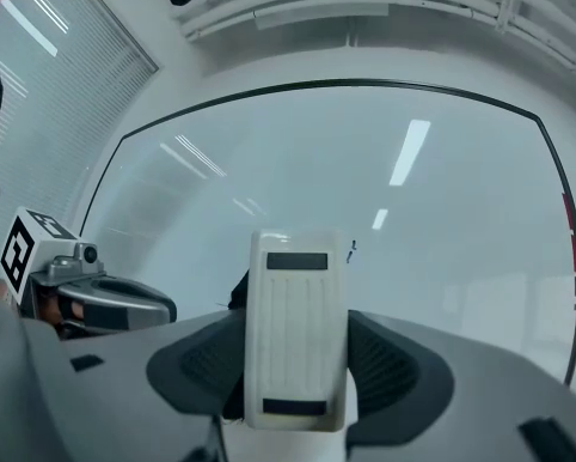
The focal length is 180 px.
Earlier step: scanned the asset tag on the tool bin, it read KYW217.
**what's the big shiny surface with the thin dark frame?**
a whiteboard

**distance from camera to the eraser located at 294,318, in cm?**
approx. 8.2cm

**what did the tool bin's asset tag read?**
KYW217

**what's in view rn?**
A gripper holds a white ribbed eraser in front of a whiteboard with a small blue mark on it, and another gripper device with a black-and-white marker tag is at the left.

